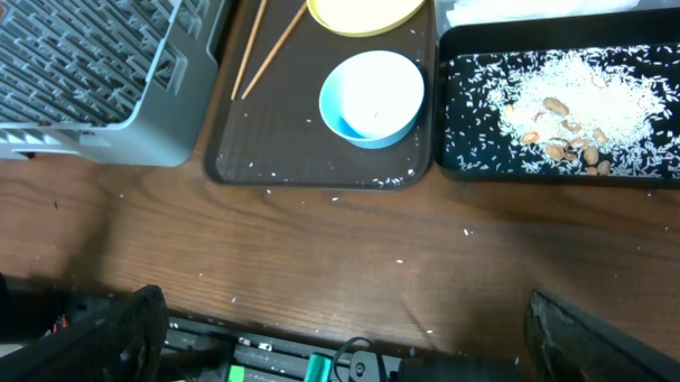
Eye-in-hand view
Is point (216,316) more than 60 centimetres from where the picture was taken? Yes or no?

No.

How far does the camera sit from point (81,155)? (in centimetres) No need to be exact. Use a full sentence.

The estimated depth of point (81,155) from the camera is 53 centimetres.

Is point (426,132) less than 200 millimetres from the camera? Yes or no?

No.

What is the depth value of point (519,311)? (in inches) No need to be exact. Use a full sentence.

In this image, the depth of point (519,311) is roughly 13 inches.

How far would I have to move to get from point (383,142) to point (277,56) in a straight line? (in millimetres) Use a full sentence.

Point (277,56) lies at a distance from point (383,142) of about 234 millimetres.

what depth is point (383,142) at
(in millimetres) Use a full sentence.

From where the picture was taken, point (383,142) is about 415 millimetres away.

